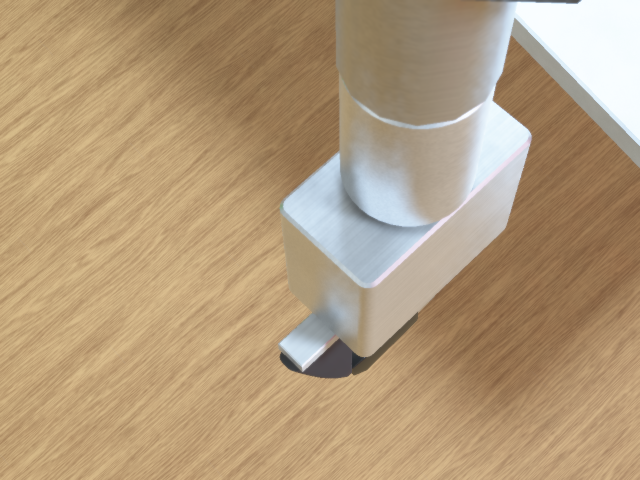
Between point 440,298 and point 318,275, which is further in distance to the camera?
point 440,298

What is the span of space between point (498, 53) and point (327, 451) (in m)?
1.116

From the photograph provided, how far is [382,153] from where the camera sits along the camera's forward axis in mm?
307

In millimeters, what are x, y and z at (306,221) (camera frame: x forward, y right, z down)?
(347, -4, -6)

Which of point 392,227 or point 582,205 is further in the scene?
point 582,205

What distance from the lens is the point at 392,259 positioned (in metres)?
0.341

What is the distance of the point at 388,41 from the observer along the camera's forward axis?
259mm

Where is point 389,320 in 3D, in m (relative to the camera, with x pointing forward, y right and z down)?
(0.379, 0.023, 0.027)

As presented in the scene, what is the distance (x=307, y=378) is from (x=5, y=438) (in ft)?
1.196

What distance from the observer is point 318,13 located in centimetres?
145.4

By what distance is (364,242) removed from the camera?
343 millimetres

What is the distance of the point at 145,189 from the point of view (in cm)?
141.1

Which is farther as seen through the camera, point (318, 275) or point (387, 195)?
point (318, 275)

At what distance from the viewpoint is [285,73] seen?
143.9cm

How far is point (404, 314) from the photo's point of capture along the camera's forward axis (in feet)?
1.275

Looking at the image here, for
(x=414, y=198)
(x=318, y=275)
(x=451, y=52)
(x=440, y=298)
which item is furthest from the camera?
(x=440, y=298)

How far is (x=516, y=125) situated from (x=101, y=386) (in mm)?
1077

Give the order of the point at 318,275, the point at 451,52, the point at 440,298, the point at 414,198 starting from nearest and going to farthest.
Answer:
the point at 451,52 < the point at 414,198 < the point at 318,275 < the point at 440,298

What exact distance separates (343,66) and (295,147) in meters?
1.136

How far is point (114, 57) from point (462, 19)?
124.2 centimetres

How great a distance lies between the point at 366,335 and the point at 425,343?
101.1 cm

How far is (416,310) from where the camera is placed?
397 millimetres

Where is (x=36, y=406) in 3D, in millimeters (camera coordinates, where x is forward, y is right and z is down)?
(1361, -338, 198)
